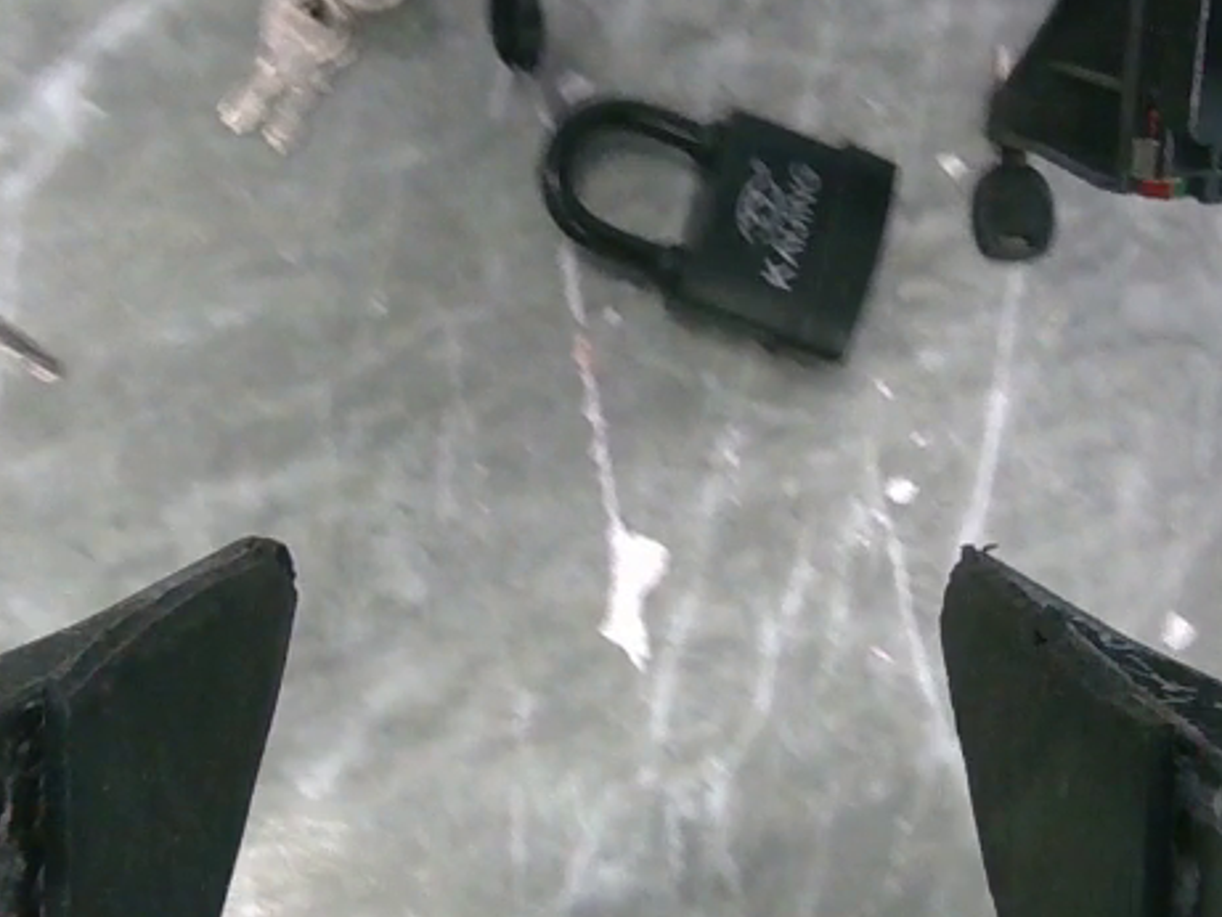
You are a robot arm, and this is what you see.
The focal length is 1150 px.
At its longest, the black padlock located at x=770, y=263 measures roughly 9 cm.
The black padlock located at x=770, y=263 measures 5 cm across.
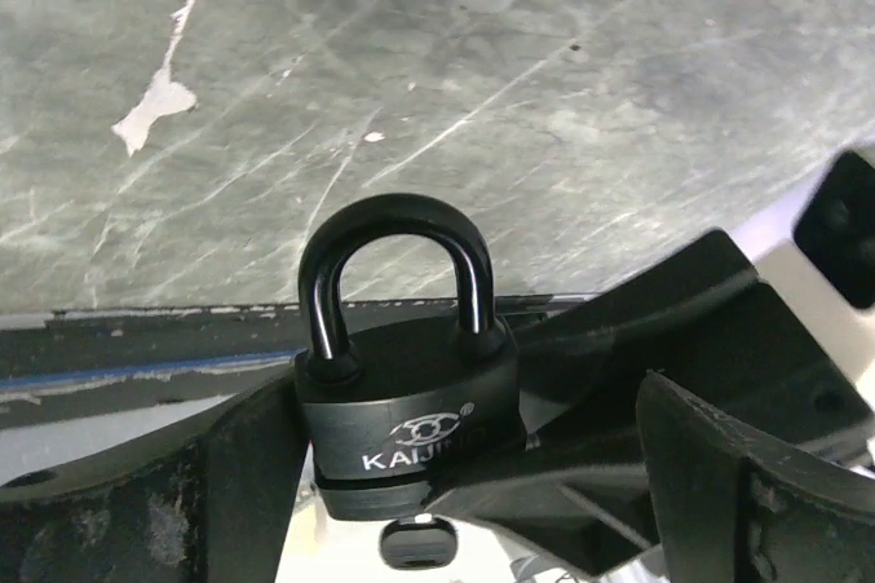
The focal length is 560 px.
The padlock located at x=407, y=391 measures 5 cm across.
